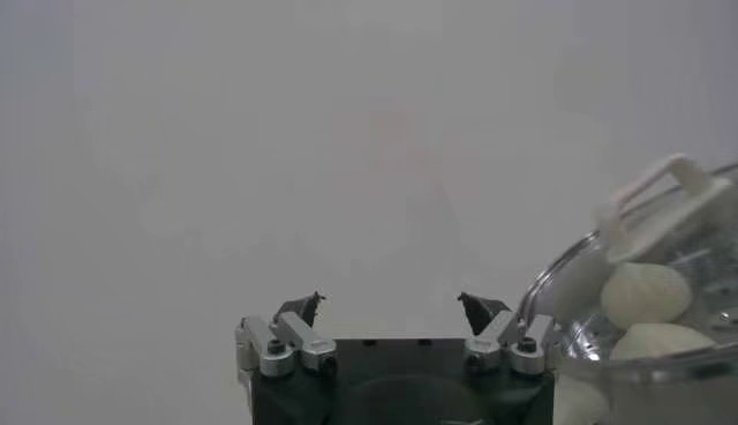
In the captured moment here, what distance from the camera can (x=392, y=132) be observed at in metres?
0.597

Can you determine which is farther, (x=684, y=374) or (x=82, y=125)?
(x=82, y=125)

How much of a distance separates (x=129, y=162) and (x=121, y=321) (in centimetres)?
22.5

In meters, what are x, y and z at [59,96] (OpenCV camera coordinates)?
(-0.444, -0.175, 0.540)

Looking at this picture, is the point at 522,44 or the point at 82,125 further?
the point at 522,44

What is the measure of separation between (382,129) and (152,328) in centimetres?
44.2

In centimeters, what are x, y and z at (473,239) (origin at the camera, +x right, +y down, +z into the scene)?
(16.4, 3.3, 59.8)

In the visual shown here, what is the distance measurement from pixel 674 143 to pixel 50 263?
39.37 inches

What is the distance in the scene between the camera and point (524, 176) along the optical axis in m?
0.620

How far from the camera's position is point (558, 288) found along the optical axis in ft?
1.249

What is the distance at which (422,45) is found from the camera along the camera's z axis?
619mm

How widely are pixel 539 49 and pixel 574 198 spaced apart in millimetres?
261

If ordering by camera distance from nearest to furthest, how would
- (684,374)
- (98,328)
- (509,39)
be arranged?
(684,374) → (98,328) → (509,39)

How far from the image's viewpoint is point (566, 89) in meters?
0.644

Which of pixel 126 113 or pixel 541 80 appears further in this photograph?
pixel 541 80

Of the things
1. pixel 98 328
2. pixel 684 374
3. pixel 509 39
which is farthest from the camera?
pixel 509 39

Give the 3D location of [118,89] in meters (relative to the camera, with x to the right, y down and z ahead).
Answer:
(-0.367, -0.189, 0.552)

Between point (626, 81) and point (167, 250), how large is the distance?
799 millimetres

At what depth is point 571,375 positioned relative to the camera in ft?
0.846

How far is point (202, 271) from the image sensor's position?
0.544 metres

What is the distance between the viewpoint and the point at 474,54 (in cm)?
62.9

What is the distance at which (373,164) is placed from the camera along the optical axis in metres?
0.588

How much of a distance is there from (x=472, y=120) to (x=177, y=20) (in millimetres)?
480
